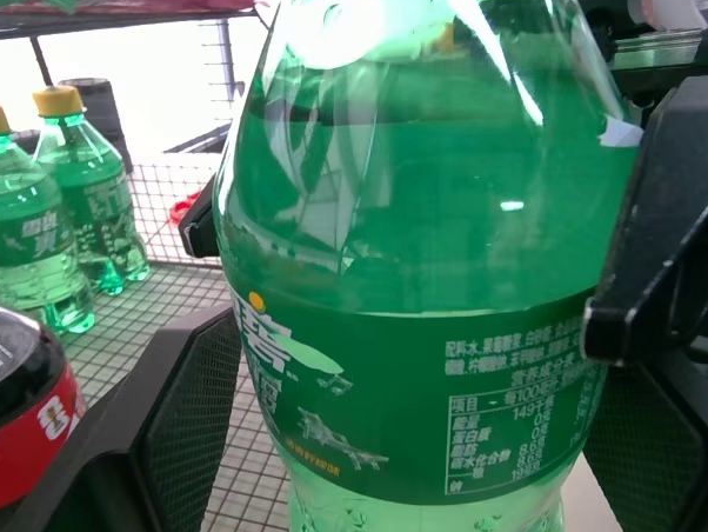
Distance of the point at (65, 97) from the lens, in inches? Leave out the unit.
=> 12.7
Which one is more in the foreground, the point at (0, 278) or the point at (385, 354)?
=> point at (385, 354)
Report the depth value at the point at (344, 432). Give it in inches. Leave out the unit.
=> 2.5
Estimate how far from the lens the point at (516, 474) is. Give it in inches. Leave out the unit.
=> 2.6
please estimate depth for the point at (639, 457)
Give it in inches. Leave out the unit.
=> 2.7
